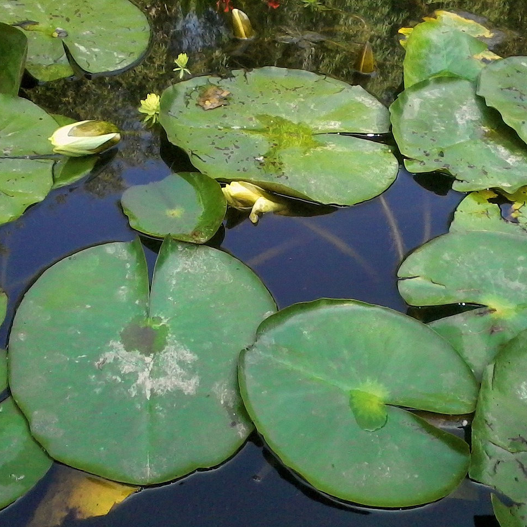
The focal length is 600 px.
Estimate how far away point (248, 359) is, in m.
0.428
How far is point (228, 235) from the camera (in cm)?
54.2
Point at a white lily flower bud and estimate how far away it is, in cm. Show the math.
Pixel: (84, 138)
Edge pixels: (51, 143), (119, 133)
Size in the image = sqrt((119 - 51)^2 + (143 - 133)^2) = 69 px
Real size ≈ 6.5 cm
Depth = focal length * real size / size in the image = 600 * 6.5 / 69 = 56.5 cm
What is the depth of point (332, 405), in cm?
41.8
